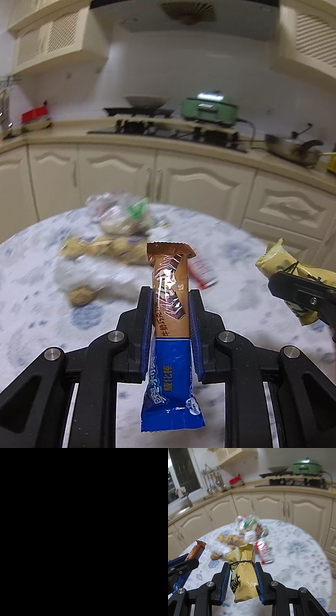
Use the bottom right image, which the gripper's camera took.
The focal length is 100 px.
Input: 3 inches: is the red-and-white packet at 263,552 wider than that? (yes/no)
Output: no
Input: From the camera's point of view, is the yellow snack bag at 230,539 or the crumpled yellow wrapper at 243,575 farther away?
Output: yellow snack bag
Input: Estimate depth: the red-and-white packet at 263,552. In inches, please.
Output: 10.5
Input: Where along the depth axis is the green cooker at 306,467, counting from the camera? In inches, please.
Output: 18.2
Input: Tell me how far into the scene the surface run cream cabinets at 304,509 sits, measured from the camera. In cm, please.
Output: 63.1
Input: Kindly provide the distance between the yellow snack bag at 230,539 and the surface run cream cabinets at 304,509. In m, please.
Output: 0.643
